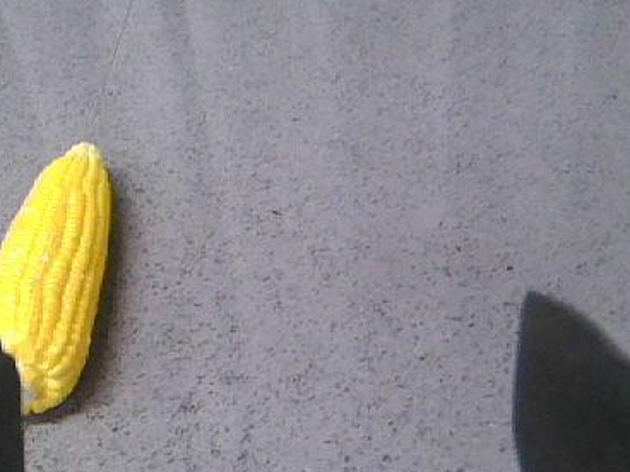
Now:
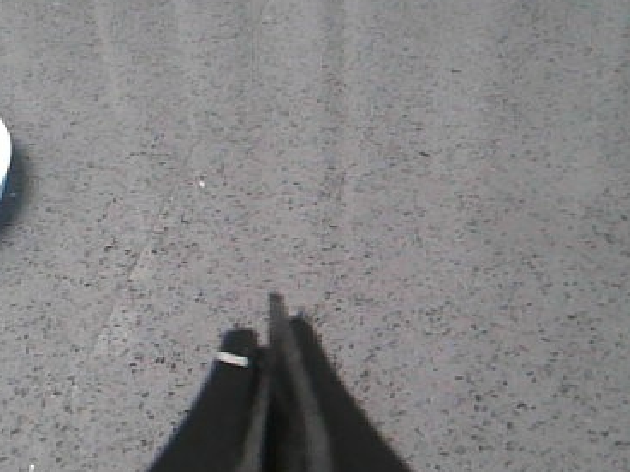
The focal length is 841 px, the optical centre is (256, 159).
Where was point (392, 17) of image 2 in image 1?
[232, 70]
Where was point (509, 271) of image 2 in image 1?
[363, 321]
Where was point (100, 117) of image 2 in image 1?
out of view
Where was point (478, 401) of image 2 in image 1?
[347, 461]
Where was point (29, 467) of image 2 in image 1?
out of view
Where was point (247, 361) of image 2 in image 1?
on the gripper
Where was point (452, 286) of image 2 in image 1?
[314, 347]
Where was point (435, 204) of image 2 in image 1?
[291, 263]
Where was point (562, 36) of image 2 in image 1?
[389, 68]
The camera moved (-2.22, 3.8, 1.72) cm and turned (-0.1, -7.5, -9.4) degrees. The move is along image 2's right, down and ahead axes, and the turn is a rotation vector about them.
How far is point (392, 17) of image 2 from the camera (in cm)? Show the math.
In image 1: (232, 70)
Lens distortion: small
Without the rotation = (232, 70) rotated by (0.1, 7.5, 9.4) degrees = (357, 74)
Shift in y = 74 - 17 = 57 px
Pixels from centre = 74 - 159 = -85 px
Depth = (focal length · move down - pixels from centre · move ahead) / shift = (841 · 3.8 - (-85) · 1.72) / 57 = (3195.8 - (-146.2)) / 57 = 3342 / 57 = 58.6 cm
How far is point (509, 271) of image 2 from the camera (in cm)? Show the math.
In image 1: (363, 321)
Lens distortion: small
Without the rotation = (363, 321) rotated by (0.1, 7.5, 9.4) degrees = (448, 348)
Shift in y = 348 - 271 = 77 px
Pixels from centre = 348 - 159 = 189 px
Depth = (focal length · move down - pixels from centre · move ahead) / shift = (841 · 3.8 - 189 · 1.72) / 77 = (3195.8 - 325.08) / 77 = 2870.72 / 77 = 37.3 cm
